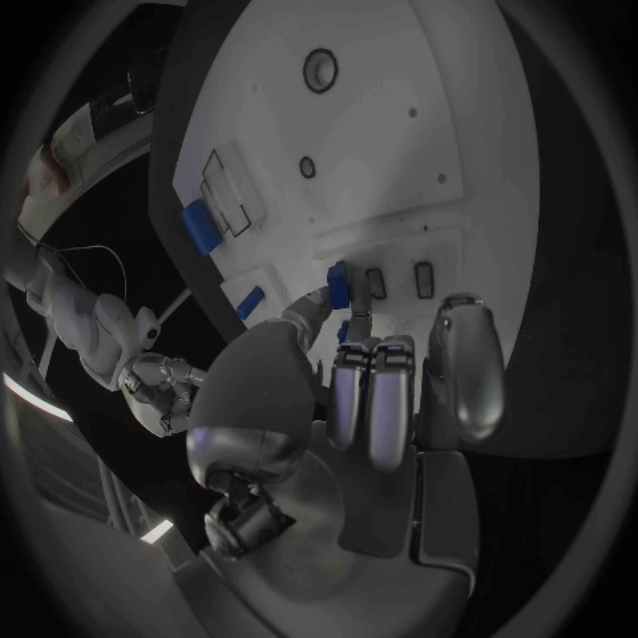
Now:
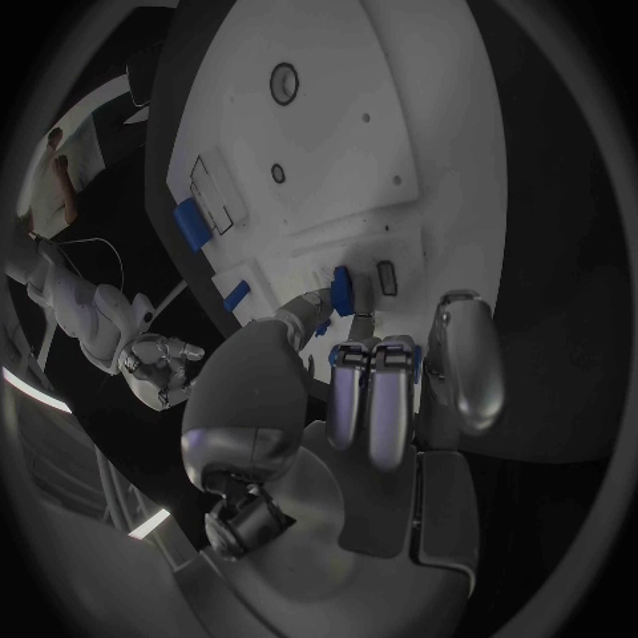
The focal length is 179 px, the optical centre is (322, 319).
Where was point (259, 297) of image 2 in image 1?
[275, 303]
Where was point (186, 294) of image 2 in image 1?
[190, 303]
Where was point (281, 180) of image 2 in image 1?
[310, 174]
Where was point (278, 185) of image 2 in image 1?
[307, 180]
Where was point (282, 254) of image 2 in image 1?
[304, 257]
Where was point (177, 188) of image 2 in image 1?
[184, 190]
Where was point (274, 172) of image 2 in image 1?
[302, 165]
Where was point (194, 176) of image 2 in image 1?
[207, 172]
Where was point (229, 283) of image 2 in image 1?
[240, 290]
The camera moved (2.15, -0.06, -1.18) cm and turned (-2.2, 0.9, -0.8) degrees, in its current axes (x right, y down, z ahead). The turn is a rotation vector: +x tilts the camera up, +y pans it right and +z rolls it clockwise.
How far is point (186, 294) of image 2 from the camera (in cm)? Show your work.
Match in image 1: (190, 303)
Lens distortion: too large to triangulate
Depth by eye ≈ 112.1 cm
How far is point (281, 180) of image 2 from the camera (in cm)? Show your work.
Match in image 1: (310, 174)
Lens distortion: too large to triangulate
Depth by eye ≈ 11.4 cm
